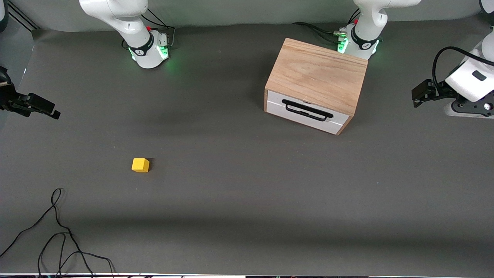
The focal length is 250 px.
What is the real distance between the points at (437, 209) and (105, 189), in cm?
133.5
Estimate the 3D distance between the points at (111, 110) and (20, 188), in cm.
49.6
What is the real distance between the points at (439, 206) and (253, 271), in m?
0.761
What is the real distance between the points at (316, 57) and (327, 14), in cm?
46.5
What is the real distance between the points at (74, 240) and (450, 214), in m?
1.463
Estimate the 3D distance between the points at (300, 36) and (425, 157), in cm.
80.5
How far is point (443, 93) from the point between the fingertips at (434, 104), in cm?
8.5
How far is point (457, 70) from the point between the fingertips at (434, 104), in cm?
21.2
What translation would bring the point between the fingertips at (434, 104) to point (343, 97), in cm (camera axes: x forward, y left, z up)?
29.1, 11.7, 6.4
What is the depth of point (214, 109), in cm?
117.0
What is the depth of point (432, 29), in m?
1.277
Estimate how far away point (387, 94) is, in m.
1.156
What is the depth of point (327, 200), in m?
1.005
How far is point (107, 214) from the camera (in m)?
1.018
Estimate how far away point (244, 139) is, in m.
1.113
